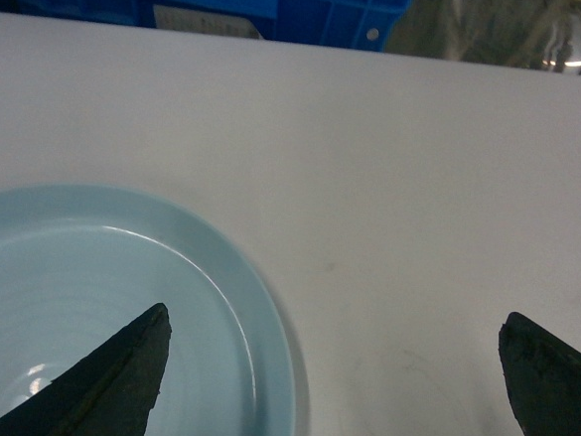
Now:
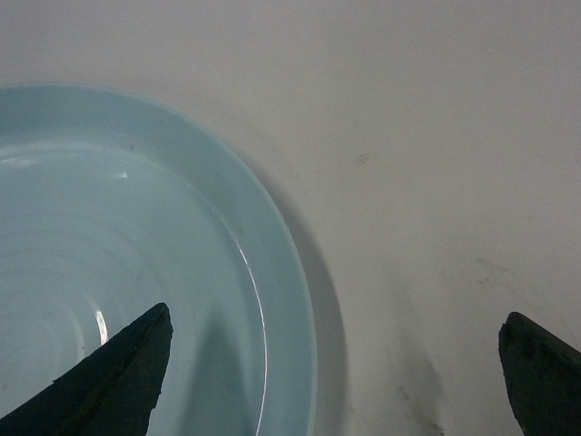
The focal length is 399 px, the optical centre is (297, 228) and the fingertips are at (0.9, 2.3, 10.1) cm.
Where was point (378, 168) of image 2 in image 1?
[342, 274]
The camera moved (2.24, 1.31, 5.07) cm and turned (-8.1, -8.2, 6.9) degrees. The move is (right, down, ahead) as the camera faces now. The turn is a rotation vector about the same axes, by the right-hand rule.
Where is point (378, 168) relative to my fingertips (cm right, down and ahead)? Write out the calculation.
In image 1: (342, 274)
Lens distortion: small
Corrected for the turn = (342, 274) rotated by (8.1, 8.2, -6.9) degrees = (403, 209)
Parallax in y = 209 - 168 = 41 px
Pixels from centre = 209 - 228 = -19 px
Depth = (focal length · move down - pixels from centre · move ahead) / parallax = (399 · 1.31 - (-19) · 5.07) / 41 = (522.69 - (-96.33)) / 41 = 619.02 / 41 = 15.1 cm
Right of the camera = (x - centre x) · depth / focal length = (378 - 297) · 15.1 / 399 = 3.1 cm
Down from the camera = (y - centre y) · depth / focal length = (168 - 228) · 15.1 / 399 = -2.3 cm
Offset = (right, down, depth) - fingertips = (3.1, -2.3, 15.1) - (0.9, 2.3, 10.1) = (2.2, -4.6, 5.0) cm
Is that point where the fingertips would close? no
